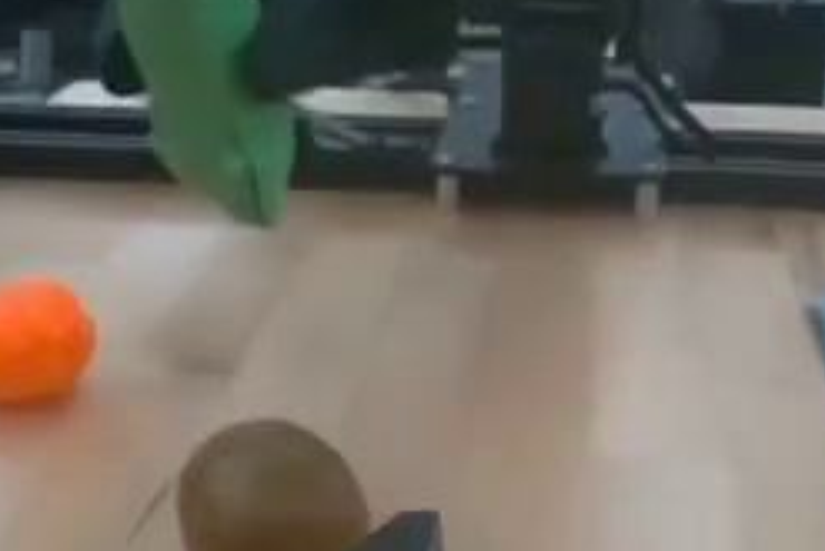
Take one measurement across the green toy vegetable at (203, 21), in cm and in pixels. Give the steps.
Physical size ≈ 2.9 cm
Edge pixels: (128, 42), (260, 6)
Size in pixels = sqrt((260 - 128)^2 + (42 - 6)^2) = 137 px
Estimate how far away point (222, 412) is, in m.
0.409
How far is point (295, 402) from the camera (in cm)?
41.5
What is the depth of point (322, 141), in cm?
59.9
